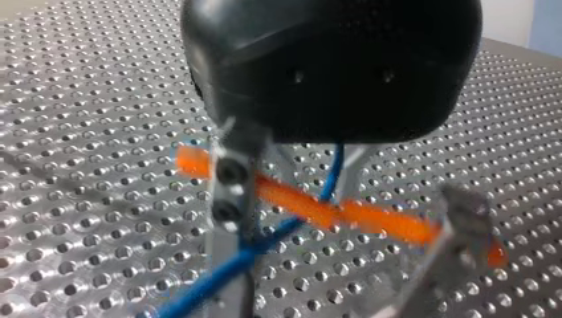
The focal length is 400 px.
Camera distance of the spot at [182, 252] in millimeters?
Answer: About 234 millimeters from the camera.
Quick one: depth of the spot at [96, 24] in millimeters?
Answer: 434 millimeters, roughly.
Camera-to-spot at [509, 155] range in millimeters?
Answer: Approximately 375 millimeters.
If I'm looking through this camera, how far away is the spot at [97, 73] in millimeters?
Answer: That's 361 millimeters.
